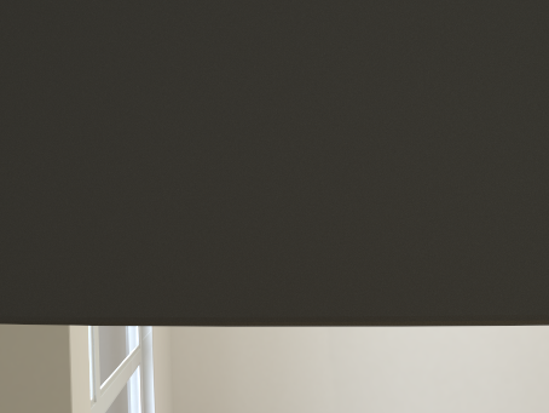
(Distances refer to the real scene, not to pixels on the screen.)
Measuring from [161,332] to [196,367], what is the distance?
132cm

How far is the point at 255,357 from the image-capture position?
7662 mm

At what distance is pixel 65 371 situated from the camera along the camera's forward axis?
1847 mm

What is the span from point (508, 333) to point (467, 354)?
345 millimetres

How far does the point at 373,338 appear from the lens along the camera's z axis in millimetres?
7709

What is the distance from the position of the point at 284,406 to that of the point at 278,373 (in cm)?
24

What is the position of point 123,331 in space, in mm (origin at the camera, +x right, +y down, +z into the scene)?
(-634, 534, 4689)

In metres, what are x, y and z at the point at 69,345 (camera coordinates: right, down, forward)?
(-0.34, 0.23, 1.85)

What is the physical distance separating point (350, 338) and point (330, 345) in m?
0.15

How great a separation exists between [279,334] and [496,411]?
5.55 ft

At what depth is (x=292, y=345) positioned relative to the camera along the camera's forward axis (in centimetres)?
768

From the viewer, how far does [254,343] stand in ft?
25.2

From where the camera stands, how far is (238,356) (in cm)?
766

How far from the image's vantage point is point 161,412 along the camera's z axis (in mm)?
6100

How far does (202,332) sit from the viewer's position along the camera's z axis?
765 centimetres

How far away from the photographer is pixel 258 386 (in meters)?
7.65

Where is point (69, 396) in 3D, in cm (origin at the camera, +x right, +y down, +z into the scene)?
(-34, 32, 185)

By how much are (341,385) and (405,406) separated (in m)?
0.49
